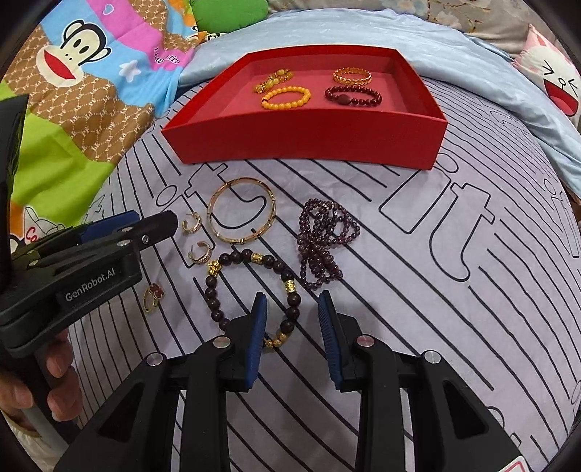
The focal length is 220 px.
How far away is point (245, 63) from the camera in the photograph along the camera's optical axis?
0.275 meters

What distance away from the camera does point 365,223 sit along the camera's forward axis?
0.484 ft

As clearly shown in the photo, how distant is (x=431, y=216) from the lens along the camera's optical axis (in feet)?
0.460

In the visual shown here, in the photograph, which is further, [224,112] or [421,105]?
[224,112]

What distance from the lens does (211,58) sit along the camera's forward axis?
0.330 m

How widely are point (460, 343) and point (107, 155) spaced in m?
0.501

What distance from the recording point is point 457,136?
0.174 metres

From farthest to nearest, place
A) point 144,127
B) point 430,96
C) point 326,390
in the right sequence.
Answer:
1. point 144,127
2. point 430,96
3. point 326,390

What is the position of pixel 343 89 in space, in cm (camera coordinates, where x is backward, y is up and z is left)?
(-23.5, 20.1, -6.7)

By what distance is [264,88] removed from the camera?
0.264 metres

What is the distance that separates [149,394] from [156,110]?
1.571 feet

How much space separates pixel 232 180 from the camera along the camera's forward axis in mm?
184

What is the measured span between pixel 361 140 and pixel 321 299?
0.118m

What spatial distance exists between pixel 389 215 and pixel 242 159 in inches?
5.40

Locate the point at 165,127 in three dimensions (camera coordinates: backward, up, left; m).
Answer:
(-0.173, 0.114, 0.124)

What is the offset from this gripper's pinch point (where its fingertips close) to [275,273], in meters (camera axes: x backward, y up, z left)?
(-0.014, 0.018, 0.012)

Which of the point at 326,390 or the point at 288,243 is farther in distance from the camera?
the point at 288,243

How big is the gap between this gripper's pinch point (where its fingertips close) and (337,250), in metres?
0.045

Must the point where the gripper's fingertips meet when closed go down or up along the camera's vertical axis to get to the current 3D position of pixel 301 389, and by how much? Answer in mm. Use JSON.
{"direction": "down", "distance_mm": 45}

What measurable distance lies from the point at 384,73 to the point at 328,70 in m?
0.089

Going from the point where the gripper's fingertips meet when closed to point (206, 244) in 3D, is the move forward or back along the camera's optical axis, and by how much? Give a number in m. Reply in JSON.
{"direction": "forward", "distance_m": 0.030}

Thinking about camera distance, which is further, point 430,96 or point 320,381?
point 430,96

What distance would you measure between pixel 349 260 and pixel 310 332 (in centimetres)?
5.0

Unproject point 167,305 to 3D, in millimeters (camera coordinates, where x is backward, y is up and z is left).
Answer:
(-145, -46, 92)

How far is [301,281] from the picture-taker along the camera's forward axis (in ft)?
0.451

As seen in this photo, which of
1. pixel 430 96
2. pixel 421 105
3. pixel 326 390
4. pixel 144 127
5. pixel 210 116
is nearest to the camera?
pixel 326 390

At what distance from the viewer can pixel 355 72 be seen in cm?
26.3
